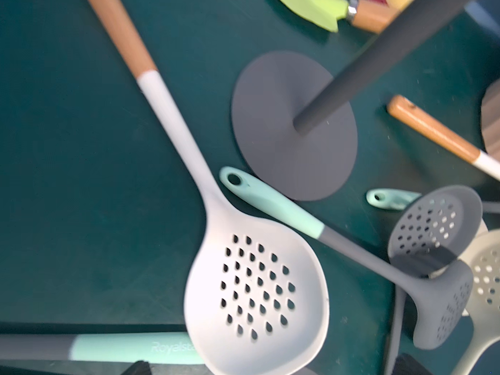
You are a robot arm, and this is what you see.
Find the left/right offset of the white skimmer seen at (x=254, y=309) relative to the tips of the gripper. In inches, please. About 0.5 in left, I think.
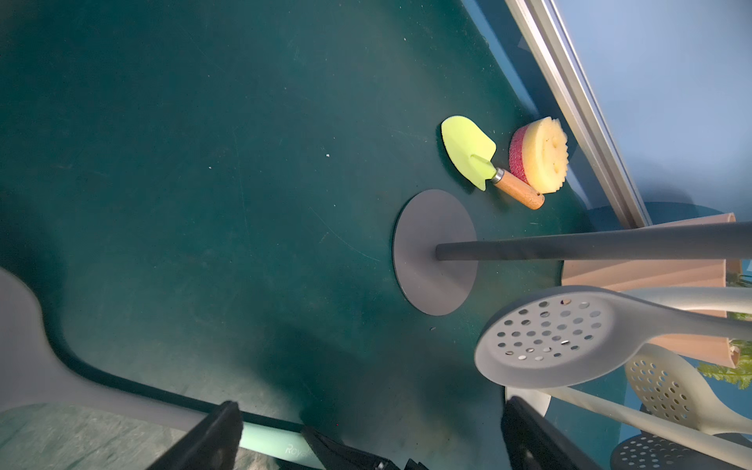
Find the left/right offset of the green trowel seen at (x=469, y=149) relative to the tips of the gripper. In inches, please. About 4.9 in right, I think.
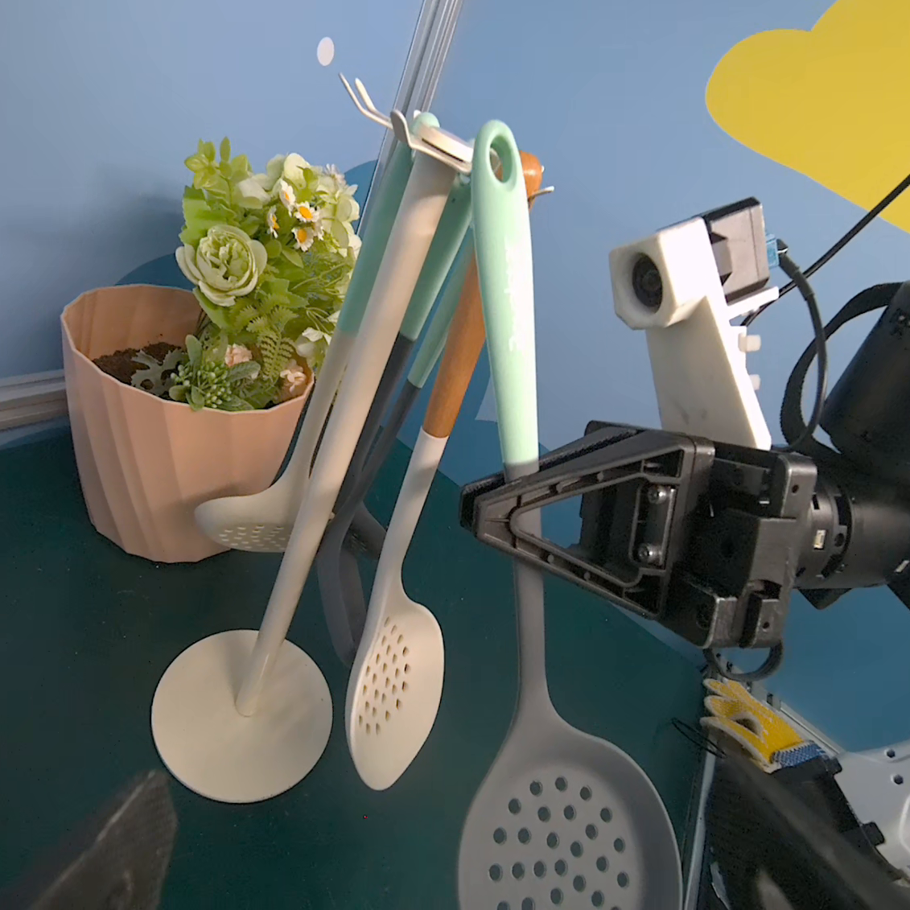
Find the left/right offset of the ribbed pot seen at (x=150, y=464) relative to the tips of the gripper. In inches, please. About 8.7 in left, I think.
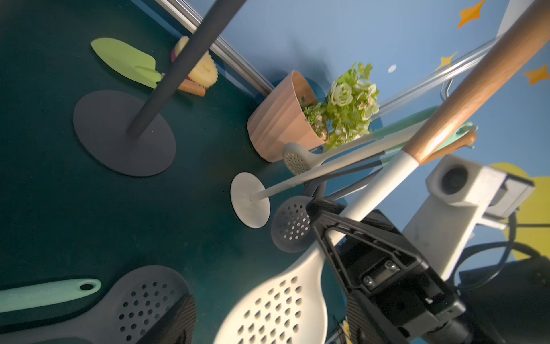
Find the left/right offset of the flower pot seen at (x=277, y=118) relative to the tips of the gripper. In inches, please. About 0.6 in right, I think.
